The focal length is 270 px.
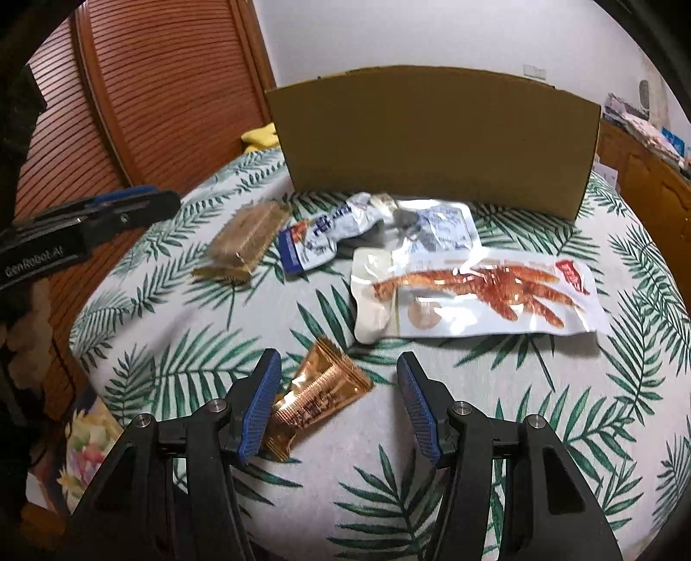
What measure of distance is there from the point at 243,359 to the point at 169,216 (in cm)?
9.8

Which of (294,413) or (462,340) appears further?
(462,340)

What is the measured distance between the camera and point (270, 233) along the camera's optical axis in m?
0.225

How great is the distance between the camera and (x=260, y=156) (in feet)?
1.422

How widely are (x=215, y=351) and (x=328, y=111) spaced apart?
214mm

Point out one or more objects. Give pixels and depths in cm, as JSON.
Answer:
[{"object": "orange claw-shaped snack", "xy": [475, 298], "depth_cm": 13.2}, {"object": "small amber foil sachet", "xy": [316, 395], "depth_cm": 11.3}]

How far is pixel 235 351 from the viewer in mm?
155

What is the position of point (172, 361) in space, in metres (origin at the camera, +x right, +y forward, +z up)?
(-0.117, 0.156, -0.053)

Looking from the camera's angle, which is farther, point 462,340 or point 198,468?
point 462,340

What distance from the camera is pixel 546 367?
0.353ft

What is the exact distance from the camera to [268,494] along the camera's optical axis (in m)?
0.093

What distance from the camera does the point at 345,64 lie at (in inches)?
55.74

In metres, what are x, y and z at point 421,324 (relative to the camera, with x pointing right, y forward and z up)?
(0.044, 0.135, -0.020)

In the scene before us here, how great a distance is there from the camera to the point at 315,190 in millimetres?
277

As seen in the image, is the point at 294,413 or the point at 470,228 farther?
the point at 470,228

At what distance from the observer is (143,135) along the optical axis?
1.732 feet

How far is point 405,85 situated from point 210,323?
23.4 cm
